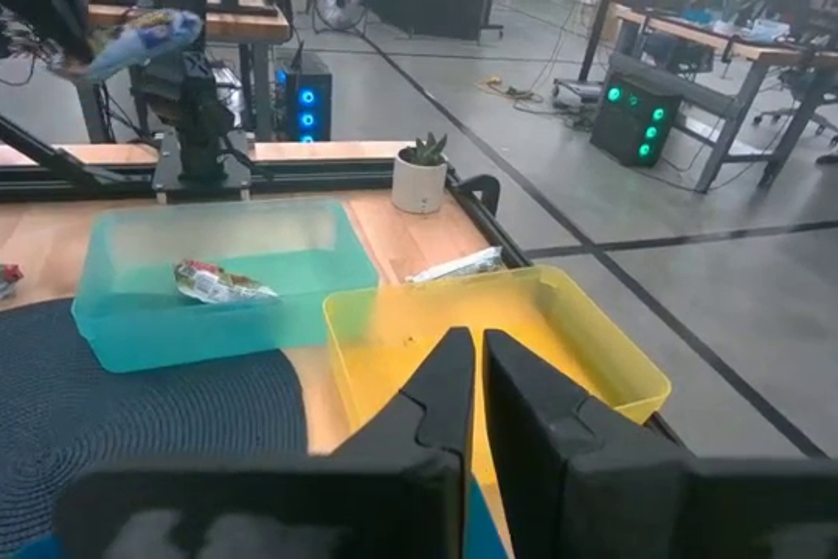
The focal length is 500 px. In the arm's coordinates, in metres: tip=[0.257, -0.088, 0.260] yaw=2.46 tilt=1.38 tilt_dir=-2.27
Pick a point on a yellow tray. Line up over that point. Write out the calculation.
Yellow tray: at (548, 333)
Where the gripper would land: below the picture
Offset right in the picture ~ 0.153 m
Offset up in the picture ~ 0.344 m
Picture right, in the arm's axes = (cos(yaw), sin(yaw)) = (cos(2.46), sin(2.46)) = (-0.777, 0.630)
Picture up, in the arm's axes = (-sin(yaw), cos(yaw)) = (-0.630, -0.777)
Move = offset right * picture right + offset up * picture up = 0.153 * (-0.777, 0.630) + 0.344 * (-0.630, -0.777) = (-0.336, -0.171) m
Target = tip + move = (0.257, -0.088) + (-0.336, -0.171) = (-0.079, -0.259) m
Distance to move = sqrt((-0.336)**2 + (-0.171)**2) = 0.377 m
Lined up already (within 0.02 m)? 0.377 >= 0.02, so no
